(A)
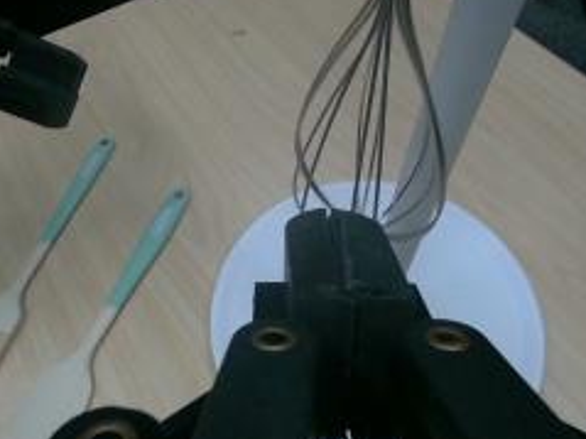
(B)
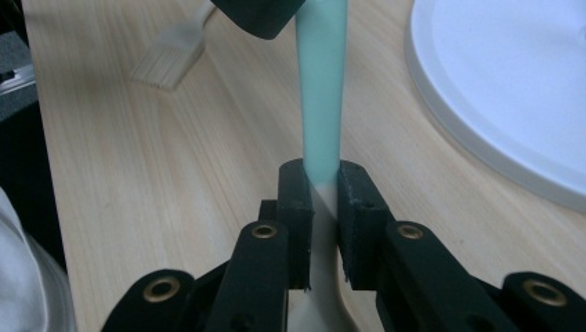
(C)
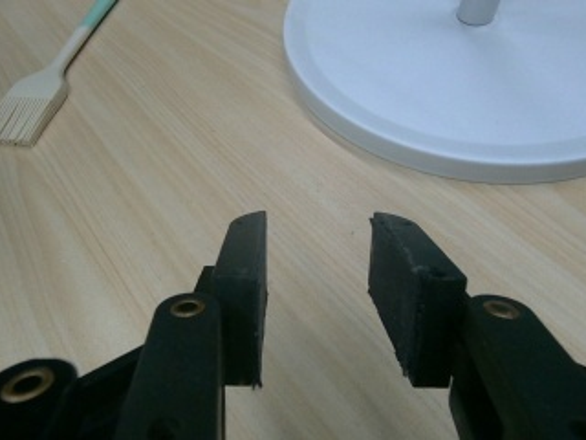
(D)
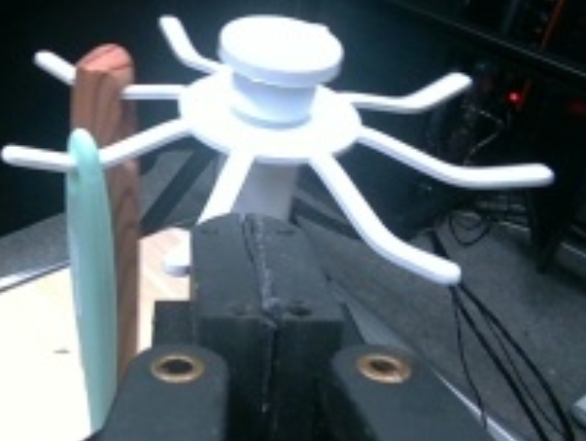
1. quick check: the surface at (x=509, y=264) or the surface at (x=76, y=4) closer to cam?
surface at (x=76, y=4)
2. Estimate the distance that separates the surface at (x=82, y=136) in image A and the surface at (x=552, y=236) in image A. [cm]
37.7
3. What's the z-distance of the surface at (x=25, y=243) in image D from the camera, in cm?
153.6
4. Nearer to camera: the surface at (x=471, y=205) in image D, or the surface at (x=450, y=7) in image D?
surface at (x=450, y=7) in image D
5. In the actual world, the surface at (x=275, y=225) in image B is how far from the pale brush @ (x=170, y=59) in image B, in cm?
16.0
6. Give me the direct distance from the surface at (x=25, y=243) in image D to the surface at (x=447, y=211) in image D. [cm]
124.3
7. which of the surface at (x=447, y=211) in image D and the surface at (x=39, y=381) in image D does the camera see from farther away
surface at (x=447, y=211) in image D
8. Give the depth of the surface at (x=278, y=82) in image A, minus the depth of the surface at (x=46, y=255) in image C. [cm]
30.3
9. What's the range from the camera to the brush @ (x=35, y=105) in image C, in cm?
21.5
